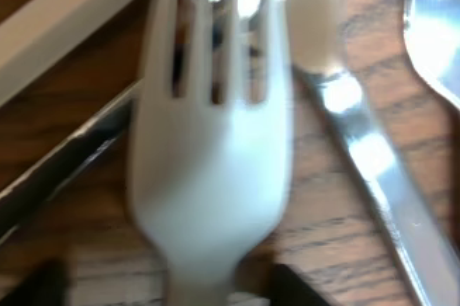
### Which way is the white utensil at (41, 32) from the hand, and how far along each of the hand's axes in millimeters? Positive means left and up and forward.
[+22, +50, +11]

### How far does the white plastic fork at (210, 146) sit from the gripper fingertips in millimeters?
32

